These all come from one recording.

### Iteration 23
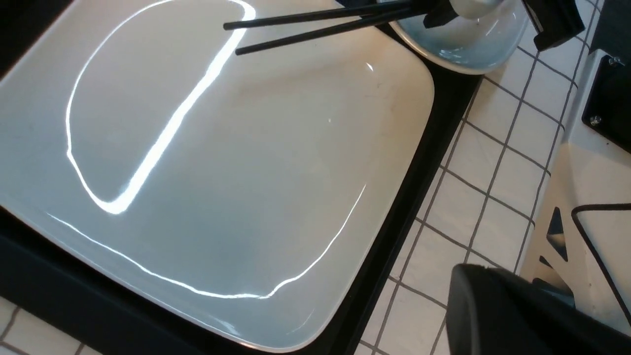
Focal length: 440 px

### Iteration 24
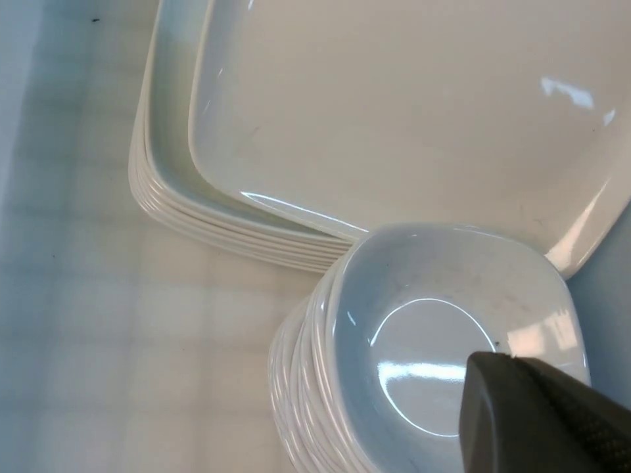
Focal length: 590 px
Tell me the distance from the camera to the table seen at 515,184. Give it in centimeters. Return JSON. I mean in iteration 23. {"value_cm": 35.6}
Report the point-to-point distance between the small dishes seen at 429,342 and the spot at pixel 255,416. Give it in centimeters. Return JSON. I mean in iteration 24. {"value_cm": 13.5}
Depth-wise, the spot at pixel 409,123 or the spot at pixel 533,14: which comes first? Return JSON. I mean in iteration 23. {"value": "spot at pixel 533,14"}
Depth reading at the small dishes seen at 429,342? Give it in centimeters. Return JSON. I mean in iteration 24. {"value_cm": 28.5}
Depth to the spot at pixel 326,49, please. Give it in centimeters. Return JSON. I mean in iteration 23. {"value_cm": 32.9}
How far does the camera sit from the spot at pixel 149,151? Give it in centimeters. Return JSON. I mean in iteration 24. {"value_cm": 32.8}
